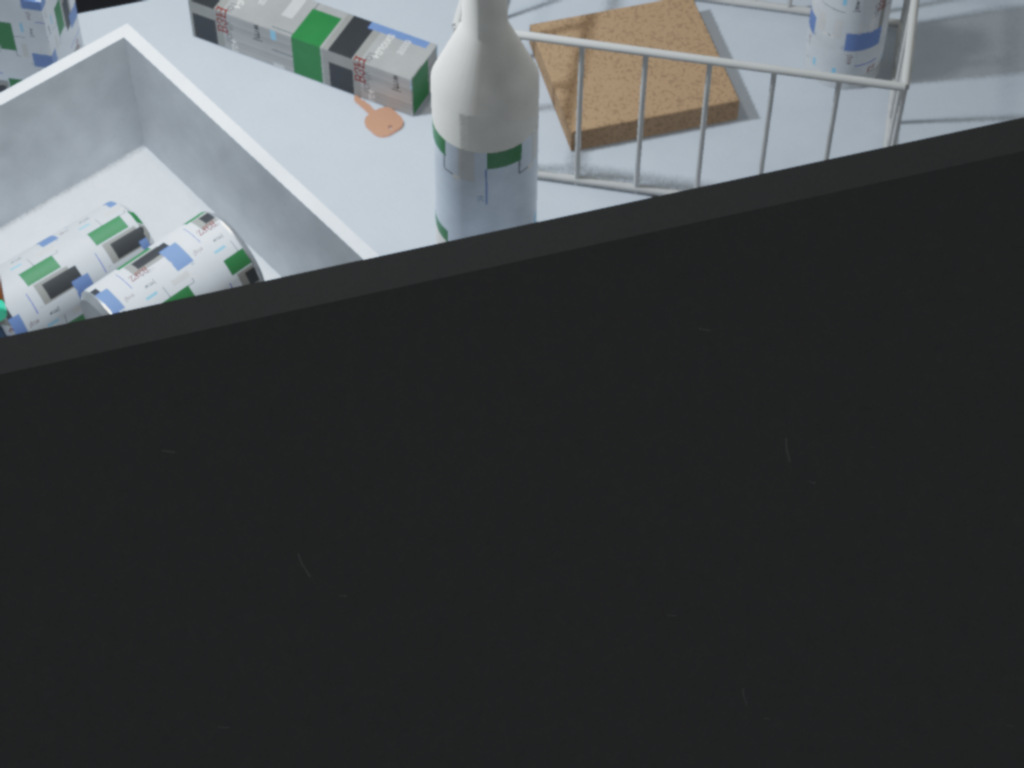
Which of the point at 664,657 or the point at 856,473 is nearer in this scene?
the point at 856,473

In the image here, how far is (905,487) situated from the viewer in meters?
1.264

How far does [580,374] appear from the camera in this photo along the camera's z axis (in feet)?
3.586

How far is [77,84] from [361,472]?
0.697 metres

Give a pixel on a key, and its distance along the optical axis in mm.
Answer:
[380, 119], 1810 mm

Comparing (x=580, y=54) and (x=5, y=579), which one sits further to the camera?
(x=580, y=54)

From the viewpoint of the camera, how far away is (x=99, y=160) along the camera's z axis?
69.61 inches

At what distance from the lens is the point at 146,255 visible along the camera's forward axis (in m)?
1.557

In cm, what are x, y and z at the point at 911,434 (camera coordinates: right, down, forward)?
(21.5, 2.7, 122.2)

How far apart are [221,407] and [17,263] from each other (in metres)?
0.644

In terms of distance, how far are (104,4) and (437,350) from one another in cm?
129.2

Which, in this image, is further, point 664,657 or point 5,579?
point 664,657

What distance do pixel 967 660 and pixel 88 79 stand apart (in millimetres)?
773

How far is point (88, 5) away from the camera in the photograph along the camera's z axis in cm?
222.7

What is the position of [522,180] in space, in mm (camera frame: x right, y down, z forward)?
(8, -146, 1626)

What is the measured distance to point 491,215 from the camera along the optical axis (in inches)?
64.57

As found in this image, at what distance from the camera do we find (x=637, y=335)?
42.58 inches

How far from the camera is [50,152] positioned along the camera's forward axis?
172.4cm
